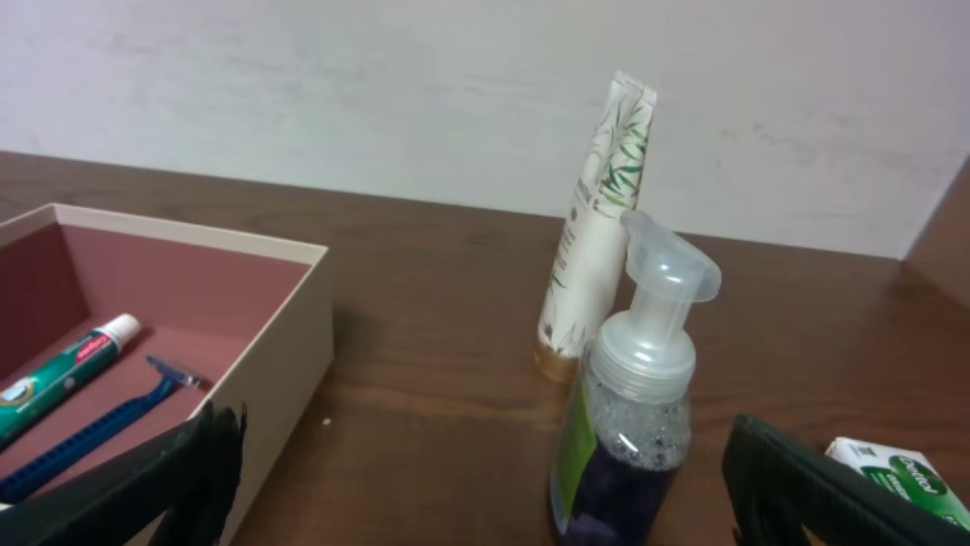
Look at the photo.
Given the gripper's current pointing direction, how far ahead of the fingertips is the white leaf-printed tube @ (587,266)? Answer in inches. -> 8.3 inches
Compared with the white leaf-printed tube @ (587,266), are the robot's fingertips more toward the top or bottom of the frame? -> Bottom
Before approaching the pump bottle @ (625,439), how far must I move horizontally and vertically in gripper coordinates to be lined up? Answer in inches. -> 2.2 inches right / 2.7 inches down
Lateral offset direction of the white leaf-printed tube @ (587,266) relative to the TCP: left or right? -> Right
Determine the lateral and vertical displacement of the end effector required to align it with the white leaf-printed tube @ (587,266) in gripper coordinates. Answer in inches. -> 2.6 inches right / 2.1 inches down
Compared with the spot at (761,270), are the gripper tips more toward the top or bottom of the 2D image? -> Bottom
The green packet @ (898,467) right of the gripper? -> Yes
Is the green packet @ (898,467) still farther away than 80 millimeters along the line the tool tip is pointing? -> Yes
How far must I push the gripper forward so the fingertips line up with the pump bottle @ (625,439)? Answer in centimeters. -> 7.5 centimeters
